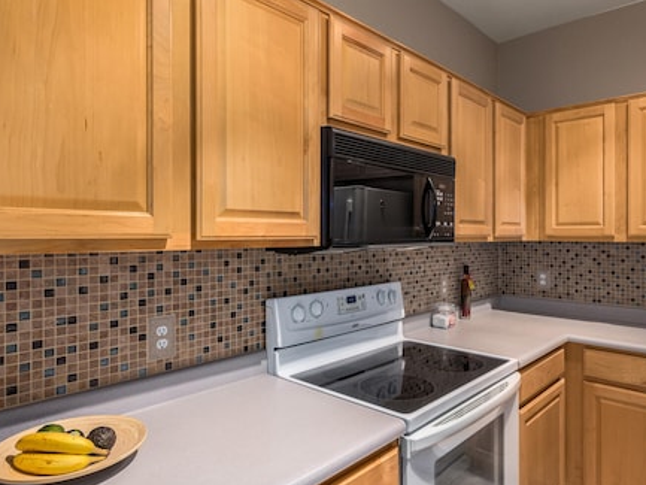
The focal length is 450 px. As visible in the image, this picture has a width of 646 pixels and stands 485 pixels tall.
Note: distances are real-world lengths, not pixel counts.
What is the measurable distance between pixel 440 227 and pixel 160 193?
1128 millimetres

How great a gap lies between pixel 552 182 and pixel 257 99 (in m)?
1.92

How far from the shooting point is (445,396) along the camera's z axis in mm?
1362

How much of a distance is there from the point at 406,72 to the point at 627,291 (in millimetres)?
1853

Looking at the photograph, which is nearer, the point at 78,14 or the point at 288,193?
the point at 78,14

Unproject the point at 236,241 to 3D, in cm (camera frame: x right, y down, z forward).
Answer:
(-23, 0, 121)

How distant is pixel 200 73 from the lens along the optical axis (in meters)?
1.11

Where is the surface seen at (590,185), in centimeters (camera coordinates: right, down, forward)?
(144, -31, 230)

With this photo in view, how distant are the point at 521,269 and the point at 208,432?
2.39 m

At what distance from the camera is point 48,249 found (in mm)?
916

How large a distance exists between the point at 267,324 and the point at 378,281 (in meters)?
0.67

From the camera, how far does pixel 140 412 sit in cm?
132

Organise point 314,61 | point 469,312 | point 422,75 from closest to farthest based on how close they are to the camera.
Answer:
point 314,61, point 422,75, point 469,312

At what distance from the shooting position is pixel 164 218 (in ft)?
3.48

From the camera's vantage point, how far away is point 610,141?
2.22m

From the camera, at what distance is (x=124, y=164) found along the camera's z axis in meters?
1.00

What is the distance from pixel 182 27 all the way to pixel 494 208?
5.63ft

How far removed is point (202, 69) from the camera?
111 centimetres

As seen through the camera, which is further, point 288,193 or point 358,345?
point 358,345

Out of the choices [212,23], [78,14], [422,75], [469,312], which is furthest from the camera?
[469,312]

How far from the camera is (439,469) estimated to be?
52.7 inches

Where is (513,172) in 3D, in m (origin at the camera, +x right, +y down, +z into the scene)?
(1.07, -0.39, 2.42)

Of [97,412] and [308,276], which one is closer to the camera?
[97,412]
